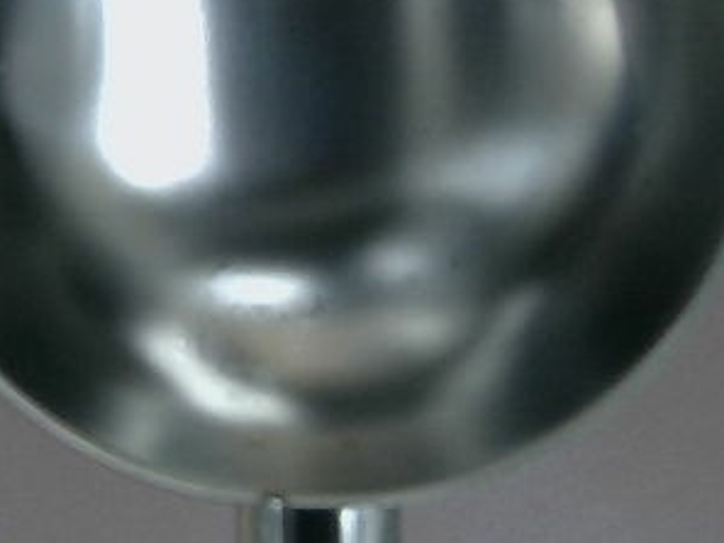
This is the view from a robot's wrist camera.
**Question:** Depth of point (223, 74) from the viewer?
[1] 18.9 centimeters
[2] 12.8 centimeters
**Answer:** [2] 12.8 centimeters

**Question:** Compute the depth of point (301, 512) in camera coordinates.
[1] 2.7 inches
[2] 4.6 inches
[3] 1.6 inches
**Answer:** [2] 4.6 inches

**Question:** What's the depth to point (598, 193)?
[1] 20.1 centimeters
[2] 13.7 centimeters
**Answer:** [2] 13.7 centimeters

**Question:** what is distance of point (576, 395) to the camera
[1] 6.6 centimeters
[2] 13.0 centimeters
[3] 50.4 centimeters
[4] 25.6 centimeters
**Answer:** [2] 13.0 centimeters

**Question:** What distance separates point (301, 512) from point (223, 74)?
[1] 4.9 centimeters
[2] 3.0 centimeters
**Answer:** [1] 4.9 centimeters

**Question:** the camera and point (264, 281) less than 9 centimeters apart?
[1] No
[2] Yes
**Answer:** [1] No

